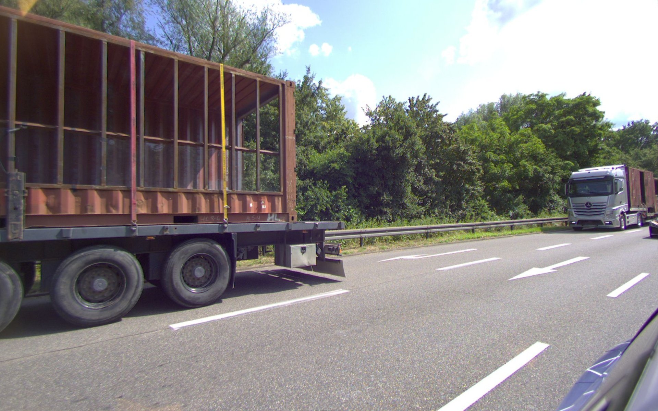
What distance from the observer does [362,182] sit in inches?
695

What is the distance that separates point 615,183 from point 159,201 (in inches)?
1014

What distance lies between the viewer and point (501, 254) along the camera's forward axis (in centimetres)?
1046

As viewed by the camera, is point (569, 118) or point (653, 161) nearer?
point (569, 118)

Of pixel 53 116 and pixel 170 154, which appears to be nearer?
pixel 53 116

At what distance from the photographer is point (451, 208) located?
22823mm

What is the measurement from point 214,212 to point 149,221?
935 mm

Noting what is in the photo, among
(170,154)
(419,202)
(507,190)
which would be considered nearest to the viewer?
(170,154)

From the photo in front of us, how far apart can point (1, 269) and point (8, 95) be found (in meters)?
3.55

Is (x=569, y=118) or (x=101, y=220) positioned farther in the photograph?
(x=569, y=118)

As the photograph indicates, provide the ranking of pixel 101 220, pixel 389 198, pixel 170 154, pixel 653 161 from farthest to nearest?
pixel 653 161 > pixel 389 198 > pixel 170 154 > pixel 101 220

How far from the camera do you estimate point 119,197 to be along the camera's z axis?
468cm

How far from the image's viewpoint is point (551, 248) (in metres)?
11.9

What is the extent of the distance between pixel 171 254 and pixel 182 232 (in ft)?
2.32

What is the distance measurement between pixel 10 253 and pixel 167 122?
12.9 feet

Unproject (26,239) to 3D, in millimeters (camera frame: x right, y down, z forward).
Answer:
(-3540, 433, 4039)

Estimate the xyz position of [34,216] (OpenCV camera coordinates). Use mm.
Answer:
(-3490, 177, 4089)

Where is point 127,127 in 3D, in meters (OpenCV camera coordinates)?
(-4.02, -1.46, 6.95)

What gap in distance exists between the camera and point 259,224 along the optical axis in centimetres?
587

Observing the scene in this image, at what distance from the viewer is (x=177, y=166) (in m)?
7.41

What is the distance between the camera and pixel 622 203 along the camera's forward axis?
20.1m

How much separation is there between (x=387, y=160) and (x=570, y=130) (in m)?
28.1

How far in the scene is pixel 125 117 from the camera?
271 inches
